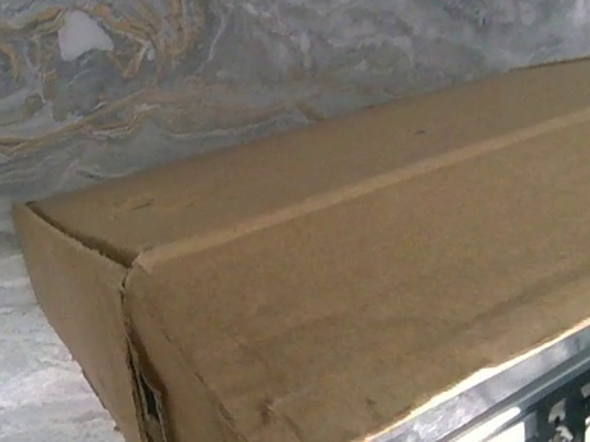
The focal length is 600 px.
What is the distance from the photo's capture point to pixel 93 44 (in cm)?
24.0

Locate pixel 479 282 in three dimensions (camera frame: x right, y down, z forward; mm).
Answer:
(32, 11, 109)

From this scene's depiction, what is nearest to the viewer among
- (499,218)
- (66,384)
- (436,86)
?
(499,218)

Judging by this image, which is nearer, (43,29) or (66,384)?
(43,29)

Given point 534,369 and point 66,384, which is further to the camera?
point 534,369

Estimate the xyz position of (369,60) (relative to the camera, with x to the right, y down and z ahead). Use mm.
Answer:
(36, -80, 314)

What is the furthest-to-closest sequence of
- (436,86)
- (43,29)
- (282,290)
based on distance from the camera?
(436,86), (43,29), (282,290)

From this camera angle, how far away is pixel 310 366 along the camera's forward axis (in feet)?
0.297

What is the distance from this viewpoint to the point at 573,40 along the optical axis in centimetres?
39.4

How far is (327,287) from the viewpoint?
0.110 meters

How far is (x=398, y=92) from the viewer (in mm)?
328

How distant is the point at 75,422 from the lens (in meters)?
0.262

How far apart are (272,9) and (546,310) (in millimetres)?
216

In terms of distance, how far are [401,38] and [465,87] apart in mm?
41

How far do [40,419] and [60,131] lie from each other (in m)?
0.128

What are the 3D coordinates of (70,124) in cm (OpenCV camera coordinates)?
(-9.1, -4.0, 23.9)

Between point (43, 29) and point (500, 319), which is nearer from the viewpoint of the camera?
point (500, 319)

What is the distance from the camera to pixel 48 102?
0.233m

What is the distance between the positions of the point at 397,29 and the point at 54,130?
0.590ft

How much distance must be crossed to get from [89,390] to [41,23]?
0.520 ft

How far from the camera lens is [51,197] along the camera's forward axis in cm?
23.6

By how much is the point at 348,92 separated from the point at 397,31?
0.041m

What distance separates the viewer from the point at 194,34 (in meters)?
0.262
